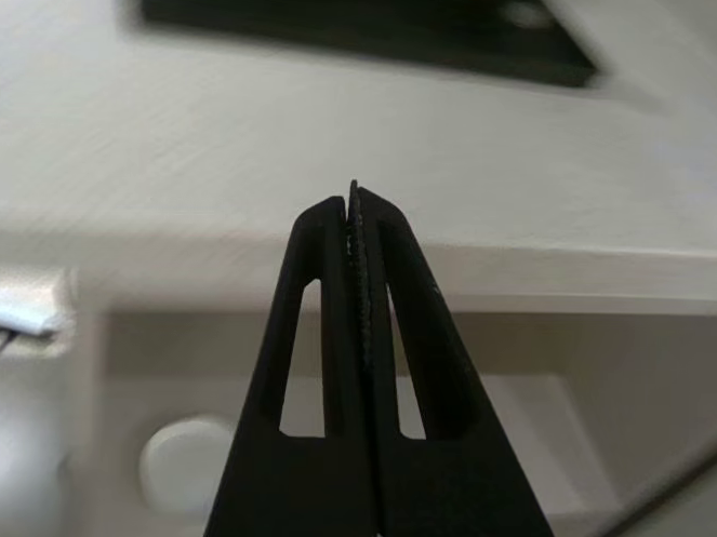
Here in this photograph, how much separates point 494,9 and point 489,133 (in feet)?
0.495

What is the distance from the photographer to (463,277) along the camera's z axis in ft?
1.285

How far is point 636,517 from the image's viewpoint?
0.814m

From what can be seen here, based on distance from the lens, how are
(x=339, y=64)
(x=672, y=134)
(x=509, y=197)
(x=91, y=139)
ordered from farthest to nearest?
(x=672, y=134)
(x=339, y=64)
(x=509, y=197)
(x=91, y=139)

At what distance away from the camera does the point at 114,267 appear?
31.7cm

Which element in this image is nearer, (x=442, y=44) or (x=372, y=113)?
(x=372, y=113)

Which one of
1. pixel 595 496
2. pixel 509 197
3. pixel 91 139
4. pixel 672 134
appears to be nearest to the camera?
pixel 91 139

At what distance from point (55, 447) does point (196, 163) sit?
0.948 meters

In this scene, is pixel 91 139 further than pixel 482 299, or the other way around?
pixel 482 299

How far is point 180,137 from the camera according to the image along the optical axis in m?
0.359

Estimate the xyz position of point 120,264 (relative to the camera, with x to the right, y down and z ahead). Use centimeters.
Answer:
(-11.2, -0.2, 31.7)

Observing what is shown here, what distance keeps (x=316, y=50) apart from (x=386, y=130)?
0.276 ft

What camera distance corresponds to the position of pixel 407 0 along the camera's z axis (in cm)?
52.0

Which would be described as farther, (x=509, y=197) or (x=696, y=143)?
(x=696, y=143)

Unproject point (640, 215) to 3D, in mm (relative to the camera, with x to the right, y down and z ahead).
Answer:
(164, -31, 426)

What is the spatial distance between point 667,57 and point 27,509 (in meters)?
1.049

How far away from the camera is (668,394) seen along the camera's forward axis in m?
0.743

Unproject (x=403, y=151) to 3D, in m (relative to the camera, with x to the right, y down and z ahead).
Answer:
(0.024, -0.067, 0.405)

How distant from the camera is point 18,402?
1.146 m

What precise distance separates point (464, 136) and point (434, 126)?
0.019 metres

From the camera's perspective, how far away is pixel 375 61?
18.20 inches

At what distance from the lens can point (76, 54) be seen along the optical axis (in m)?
0.382

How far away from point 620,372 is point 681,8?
37.8cm
